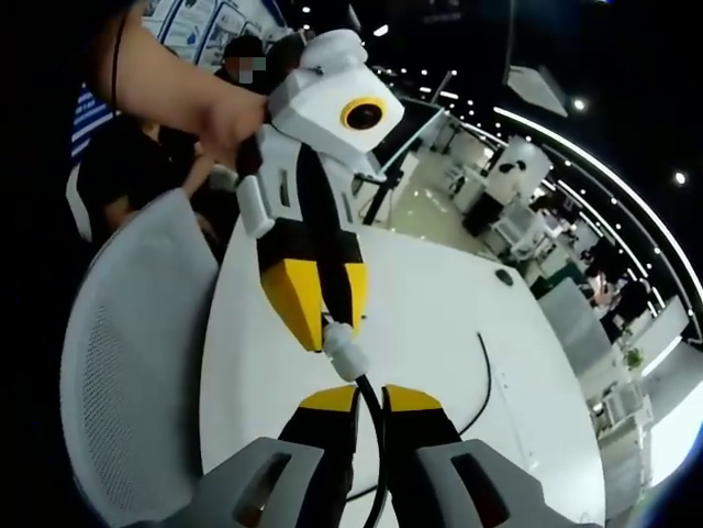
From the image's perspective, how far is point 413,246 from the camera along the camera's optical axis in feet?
2.24

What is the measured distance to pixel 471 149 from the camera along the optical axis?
4608mm

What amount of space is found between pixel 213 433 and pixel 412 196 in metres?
3.69

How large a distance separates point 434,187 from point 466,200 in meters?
0.84

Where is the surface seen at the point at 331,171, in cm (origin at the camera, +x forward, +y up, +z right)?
(14.9, 7.1, -2.2)

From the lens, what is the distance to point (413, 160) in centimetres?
176.6

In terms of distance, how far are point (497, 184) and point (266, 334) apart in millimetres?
3566

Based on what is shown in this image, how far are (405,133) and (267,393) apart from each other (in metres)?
0.61

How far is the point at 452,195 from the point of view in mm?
4180

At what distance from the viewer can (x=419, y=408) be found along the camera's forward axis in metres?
0.08

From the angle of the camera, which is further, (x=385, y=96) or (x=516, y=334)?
(x=516, y=334)

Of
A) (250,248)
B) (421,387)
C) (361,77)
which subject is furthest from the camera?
(250,248)

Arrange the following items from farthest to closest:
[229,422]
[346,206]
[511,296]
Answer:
1. [511,296]
2. [229,422]
3. [346,206]

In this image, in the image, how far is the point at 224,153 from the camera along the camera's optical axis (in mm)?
130

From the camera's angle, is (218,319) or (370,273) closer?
(218,319)

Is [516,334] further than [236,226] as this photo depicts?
Yes

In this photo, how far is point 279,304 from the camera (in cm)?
10.9

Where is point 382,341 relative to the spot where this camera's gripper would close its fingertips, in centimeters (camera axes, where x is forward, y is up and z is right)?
(27.6, -5.9, 3.1)

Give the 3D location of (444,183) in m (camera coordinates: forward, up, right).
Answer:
(4.399, 1.888, 1.702)

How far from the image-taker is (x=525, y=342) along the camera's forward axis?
59.5 cm

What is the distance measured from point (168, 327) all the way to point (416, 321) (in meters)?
0.45

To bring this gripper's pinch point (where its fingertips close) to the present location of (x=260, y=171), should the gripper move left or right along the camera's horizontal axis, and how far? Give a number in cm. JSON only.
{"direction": "left", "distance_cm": 5.6}

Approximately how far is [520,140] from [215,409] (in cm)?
655.2

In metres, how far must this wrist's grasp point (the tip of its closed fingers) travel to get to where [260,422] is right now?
0.21

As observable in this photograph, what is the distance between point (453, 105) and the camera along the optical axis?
4.48m

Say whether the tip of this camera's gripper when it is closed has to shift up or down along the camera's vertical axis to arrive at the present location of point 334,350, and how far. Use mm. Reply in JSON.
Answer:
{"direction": "up", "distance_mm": 22}

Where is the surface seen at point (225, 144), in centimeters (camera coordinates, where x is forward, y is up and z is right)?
(12.4, 9.0, -9.6)
